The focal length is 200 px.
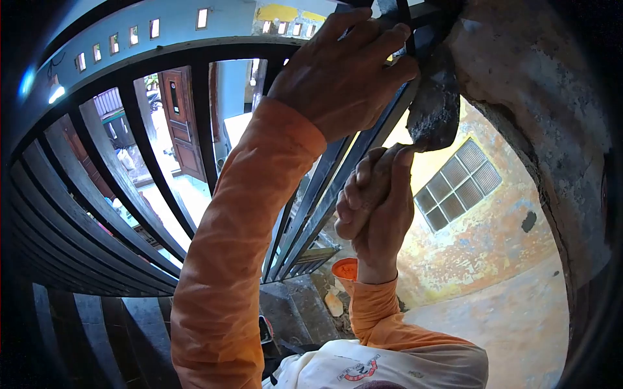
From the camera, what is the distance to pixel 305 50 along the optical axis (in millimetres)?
131

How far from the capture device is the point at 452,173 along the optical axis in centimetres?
118.5

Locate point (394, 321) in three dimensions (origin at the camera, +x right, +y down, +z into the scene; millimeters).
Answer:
(146, 221, 290)

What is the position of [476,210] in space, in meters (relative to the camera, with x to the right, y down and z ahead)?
(1.121, 0.080, 1.032)

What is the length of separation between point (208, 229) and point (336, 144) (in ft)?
0.755

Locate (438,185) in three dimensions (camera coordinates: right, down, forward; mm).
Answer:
(970, -100, 1332)

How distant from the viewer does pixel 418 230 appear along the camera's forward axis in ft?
5.216

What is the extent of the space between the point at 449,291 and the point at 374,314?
162.6 cm

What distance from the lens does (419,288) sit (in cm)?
164.8

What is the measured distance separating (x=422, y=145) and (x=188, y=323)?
0.333 m

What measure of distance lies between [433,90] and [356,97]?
0.154m

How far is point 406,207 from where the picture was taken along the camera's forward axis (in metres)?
0.207

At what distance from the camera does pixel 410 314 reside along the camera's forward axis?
1653 millimetres

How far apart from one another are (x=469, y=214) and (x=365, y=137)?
1.294m

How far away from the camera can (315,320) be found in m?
1.459

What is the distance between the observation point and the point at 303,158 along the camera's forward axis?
0.172 metres

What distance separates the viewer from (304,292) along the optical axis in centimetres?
157.8
